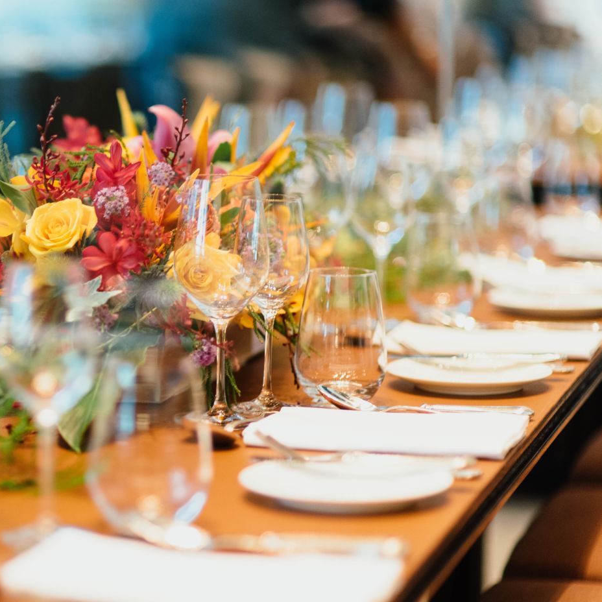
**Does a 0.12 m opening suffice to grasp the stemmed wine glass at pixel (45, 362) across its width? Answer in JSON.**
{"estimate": true}

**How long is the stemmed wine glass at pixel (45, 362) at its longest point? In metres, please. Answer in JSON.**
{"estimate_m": 0.21}

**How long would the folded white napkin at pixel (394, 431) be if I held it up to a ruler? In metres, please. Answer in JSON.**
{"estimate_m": 0.24}

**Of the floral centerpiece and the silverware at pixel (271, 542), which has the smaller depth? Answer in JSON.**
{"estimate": "silverware"}

